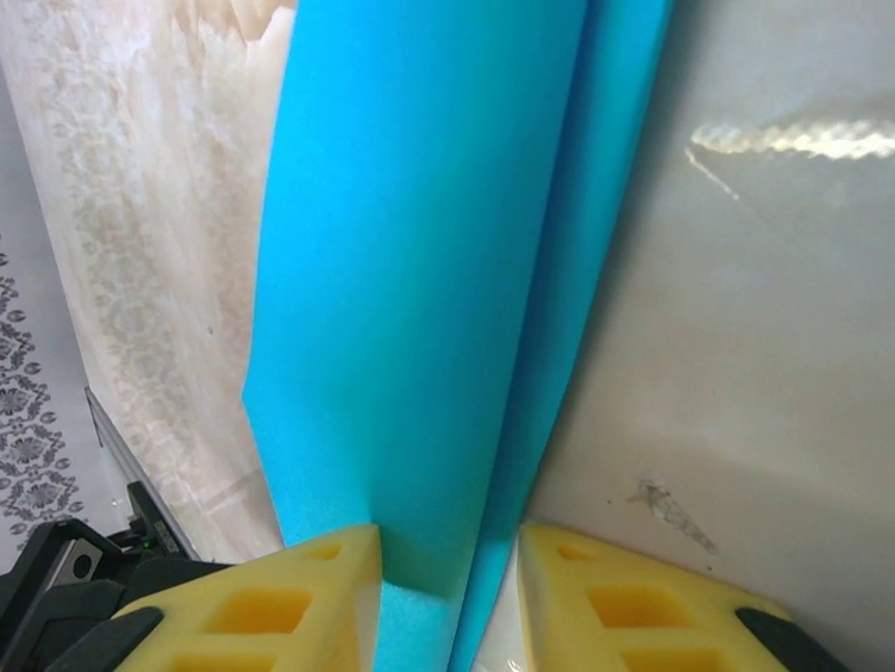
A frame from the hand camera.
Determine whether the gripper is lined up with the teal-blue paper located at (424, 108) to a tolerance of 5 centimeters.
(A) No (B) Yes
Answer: A
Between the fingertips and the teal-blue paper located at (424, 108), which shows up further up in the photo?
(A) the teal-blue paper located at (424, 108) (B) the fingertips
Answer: A
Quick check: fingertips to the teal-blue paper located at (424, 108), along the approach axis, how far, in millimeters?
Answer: 9 millimeters
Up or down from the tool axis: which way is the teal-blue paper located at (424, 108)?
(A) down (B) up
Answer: B
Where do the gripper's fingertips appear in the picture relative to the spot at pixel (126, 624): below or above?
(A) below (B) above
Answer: B
